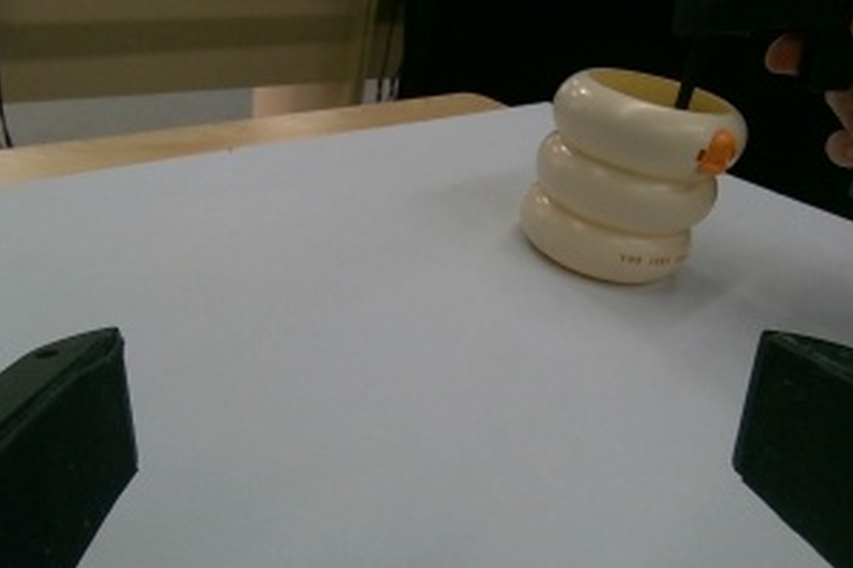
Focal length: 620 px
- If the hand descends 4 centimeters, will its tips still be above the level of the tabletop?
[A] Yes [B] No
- A
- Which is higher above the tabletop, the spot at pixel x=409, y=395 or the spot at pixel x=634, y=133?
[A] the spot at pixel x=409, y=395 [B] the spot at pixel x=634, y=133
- B
